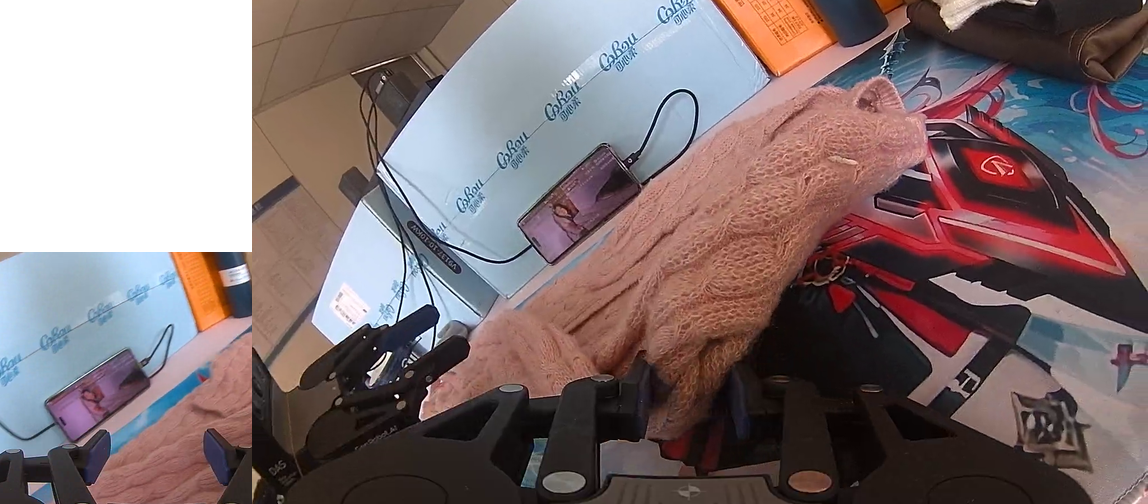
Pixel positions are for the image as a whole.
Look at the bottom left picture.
What's the grasp width for the smartphone at (98,397)?
Around 7.2 cm.
From this vantage point, how far off is the pale blue carton at (47,315)?
Around 33.3 cm.
dist the smartphone at (98,397) to the pale blue carton at (47,315)?
Around 14.2 cm.
